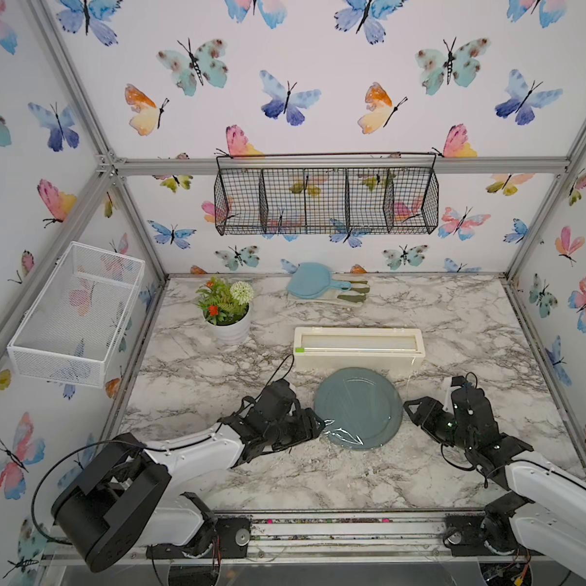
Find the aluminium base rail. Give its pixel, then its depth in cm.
(311, 536), 76.7 cm
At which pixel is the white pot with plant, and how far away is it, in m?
(225, 308), 0.949 m
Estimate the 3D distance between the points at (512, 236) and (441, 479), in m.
0.768
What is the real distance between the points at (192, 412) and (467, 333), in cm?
80.0
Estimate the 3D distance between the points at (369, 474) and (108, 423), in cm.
68.4
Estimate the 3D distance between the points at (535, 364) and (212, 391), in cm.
89.0
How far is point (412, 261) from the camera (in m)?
1.237
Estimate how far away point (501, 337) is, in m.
1.080
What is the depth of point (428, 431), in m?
0.779
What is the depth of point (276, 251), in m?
1.201
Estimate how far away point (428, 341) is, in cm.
106.8
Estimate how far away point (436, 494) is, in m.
0.812
